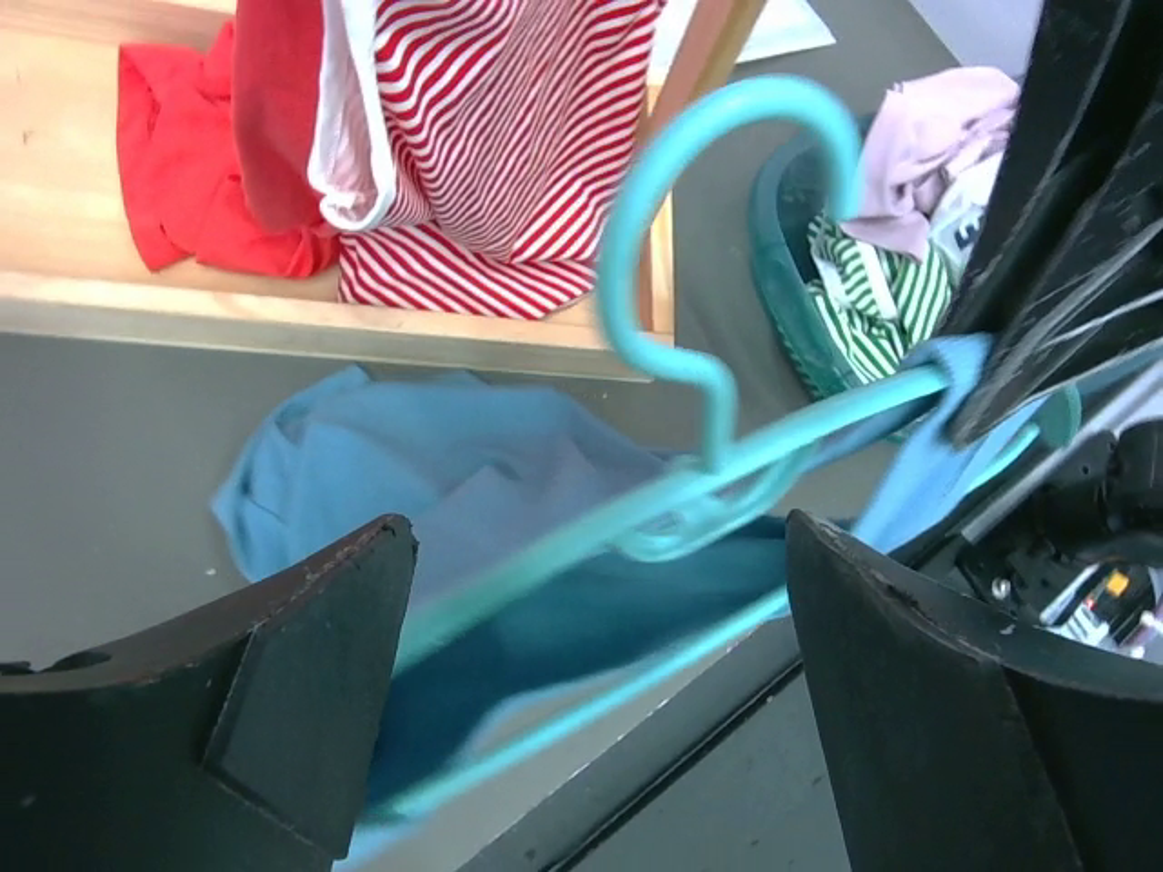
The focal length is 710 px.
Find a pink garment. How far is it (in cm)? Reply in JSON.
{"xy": [942, 122], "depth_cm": 53.1}
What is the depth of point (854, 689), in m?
0.11
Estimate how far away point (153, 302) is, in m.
0.41
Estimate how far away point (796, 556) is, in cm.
13.9
